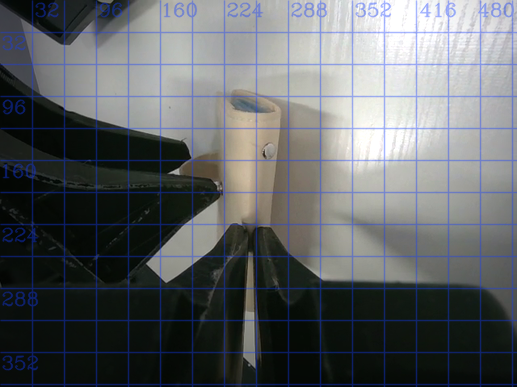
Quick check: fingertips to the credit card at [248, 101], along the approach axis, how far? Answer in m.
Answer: 0.067 meters
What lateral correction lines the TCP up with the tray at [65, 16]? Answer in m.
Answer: left 0.159 meters
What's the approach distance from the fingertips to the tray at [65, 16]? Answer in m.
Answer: 0.194 meters
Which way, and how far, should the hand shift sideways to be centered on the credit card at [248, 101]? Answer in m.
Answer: left 0.004 meters
